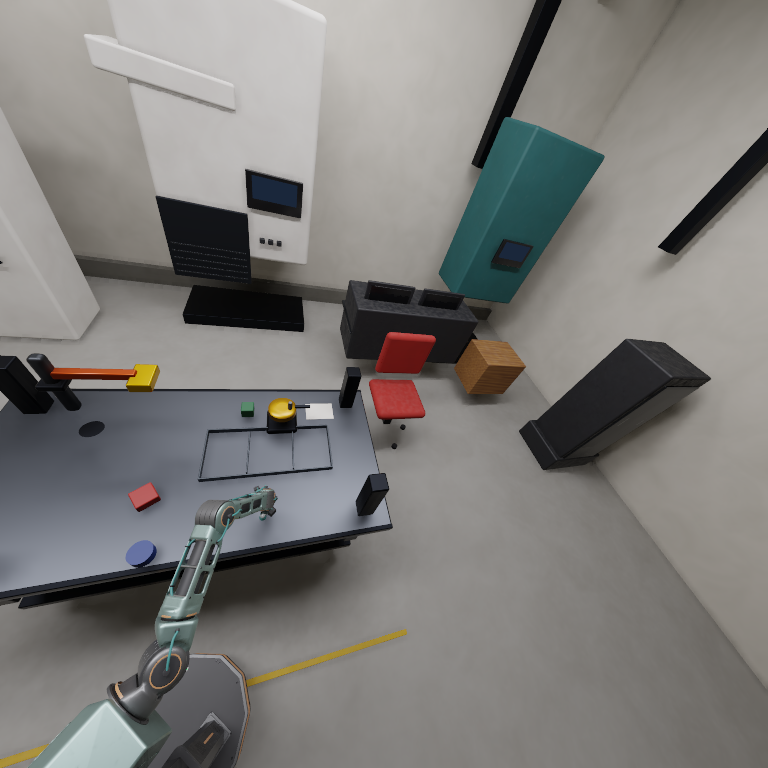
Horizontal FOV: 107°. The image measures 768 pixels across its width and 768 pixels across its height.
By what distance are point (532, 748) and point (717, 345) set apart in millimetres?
3484

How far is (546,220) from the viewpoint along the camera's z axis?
3.264m

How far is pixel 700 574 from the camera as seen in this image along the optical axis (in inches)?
106.47

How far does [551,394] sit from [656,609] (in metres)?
2.489

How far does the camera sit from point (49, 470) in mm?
1307

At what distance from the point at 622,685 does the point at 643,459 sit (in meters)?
2.059

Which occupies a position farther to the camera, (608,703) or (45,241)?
(45,241)

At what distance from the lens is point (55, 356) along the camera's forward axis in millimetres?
2626

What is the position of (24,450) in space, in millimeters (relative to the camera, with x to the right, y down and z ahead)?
(-1688, 312, 1333)

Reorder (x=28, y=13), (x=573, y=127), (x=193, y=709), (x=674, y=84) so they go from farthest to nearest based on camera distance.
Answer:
(x=573, y=127) > (x=674, y=84) > (x=28, y=13) > (x=193, y=709)

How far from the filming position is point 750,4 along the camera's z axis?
2454 millimetres

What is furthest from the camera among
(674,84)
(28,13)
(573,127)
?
(573,127)

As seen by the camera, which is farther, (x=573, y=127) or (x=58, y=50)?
(x=573, y=127)

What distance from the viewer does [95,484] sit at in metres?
1.319

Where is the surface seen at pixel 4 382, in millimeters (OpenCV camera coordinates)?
(-1719, -7, 1287)

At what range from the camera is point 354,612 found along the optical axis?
1953mm

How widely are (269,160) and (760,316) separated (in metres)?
4.359

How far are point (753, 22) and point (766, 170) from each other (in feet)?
4.356

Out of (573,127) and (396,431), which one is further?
(573,127)

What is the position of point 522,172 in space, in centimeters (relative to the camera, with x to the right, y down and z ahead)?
(137.7, -210.2, 282.3)

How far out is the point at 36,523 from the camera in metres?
1.174

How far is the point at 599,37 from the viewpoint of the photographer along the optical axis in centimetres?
295.6

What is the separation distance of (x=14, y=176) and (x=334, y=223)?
8.796ft
